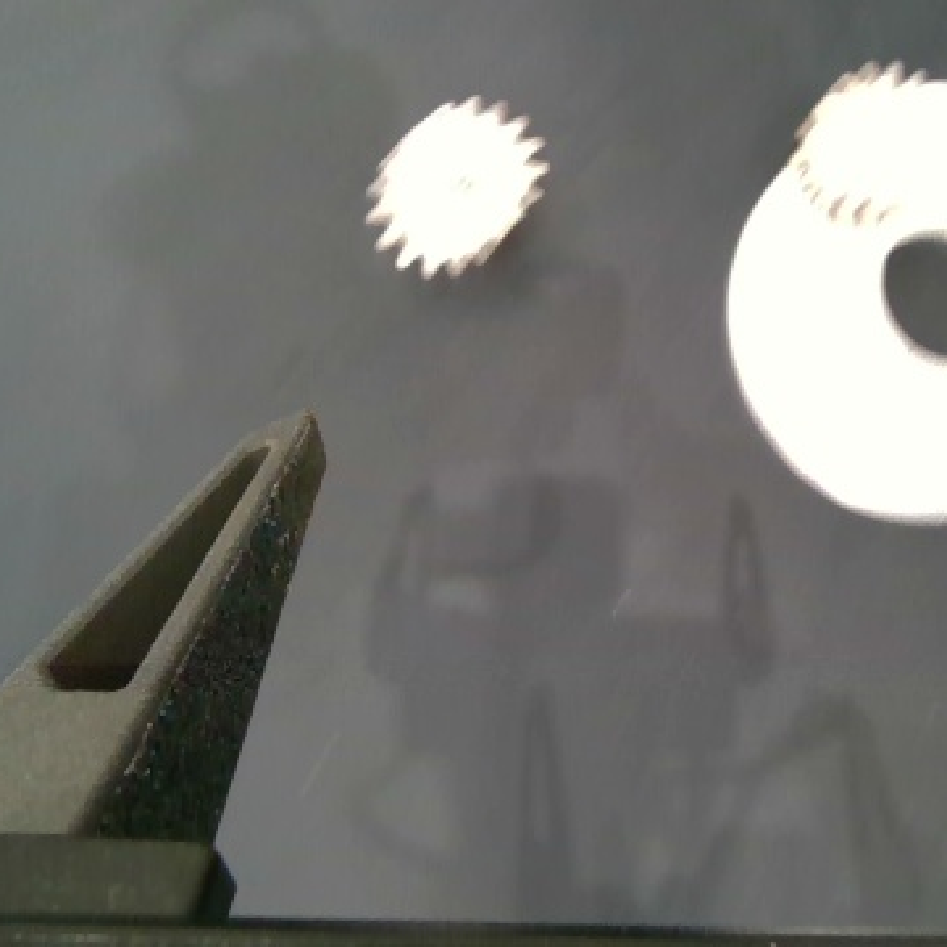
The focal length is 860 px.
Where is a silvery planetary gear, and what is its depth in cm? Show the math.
Pixel: (456, 193)
Opposite edges: (400, 140), (505, 231)
Span in the image = sqrt((505 - 400)^2 + (231 - 140)^2) = 139 px
Actual span: about 4.3 cm
Depth = focal length * actual span / span in the image = 860 * 4.3 / 139 = 26.6 cm
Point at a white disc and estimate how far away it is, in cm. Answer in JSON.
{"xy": [877, 409], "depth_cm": 28.1}
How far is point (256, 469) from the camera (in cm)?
10.7
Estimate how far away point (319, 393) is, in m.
0.273
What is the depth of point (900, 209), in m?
0.278
